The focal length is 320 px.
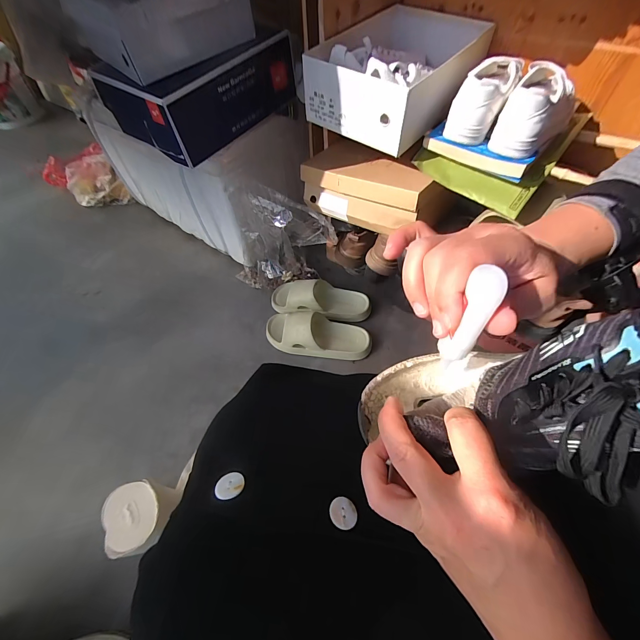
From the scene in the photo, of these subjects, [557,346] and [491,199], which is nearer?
[557,346]

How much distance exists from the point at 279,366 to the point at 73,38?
817mm

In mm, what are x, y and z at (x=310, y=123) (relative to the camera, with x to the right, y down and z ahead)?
(-18, -371, 601)

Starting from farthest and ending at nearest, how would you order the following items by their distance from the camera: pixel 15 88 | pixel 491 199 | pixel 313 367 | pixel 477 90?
pixel 15 88 > pixel 313 367 > pixel 491 199 > pixel 477 90

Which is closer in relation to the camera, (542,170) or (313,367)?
(542,170)

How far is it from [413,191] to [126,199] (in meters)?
1.00

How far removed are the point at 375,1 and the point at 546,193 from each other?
47.3 centimetres

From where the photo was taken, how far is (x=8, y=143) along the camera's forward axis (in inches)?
51.75

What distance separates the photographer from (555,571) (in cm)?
15.8

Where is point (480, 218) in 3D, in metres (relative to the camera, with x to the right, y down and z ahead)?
(0.292, -0.184, 0.579)

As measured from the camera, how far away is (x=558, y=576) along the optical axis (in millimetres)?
157

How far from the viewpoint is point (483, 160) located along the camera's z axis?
1.603ft

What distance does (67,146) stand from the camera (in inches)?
58.02

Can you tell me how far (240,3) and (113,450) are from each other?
853 mm

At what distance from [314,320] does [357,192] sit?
32.3 centimetres

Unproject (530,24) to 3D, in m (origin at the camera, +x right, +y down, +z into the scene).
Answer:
(0.348, -0.488, 0.527)

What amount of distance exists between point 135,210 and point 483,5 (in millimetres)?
1045

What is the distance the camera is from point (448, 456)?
0.20 metres

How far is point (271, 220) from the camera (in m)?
0.69

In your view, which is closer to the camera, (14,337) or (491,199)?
(491,199)

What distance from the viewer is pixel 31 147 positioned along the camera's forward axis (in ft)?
4.48

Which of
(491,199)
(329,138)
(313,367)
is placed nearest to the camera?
(491,199)

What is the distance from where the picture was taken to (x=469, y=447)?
0.18 m
